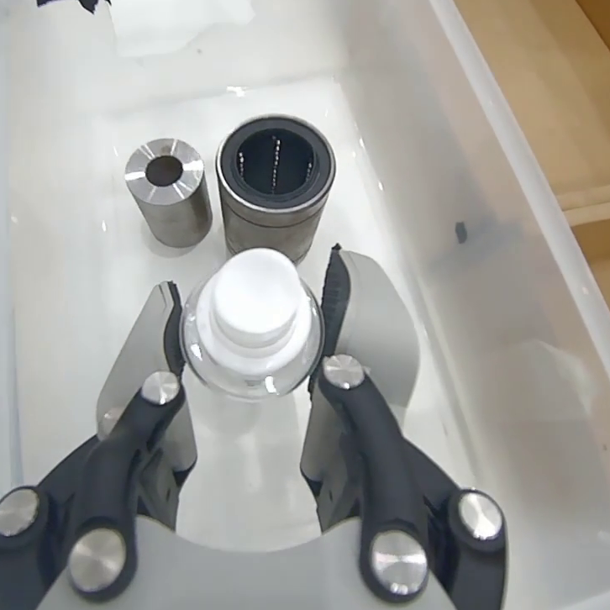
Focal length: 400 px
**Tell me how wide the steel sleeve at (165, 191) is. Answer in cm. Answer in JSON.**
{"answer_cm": 3.5}

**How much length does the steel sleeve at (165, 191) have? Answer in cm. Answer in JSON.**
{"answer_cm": 5.9}

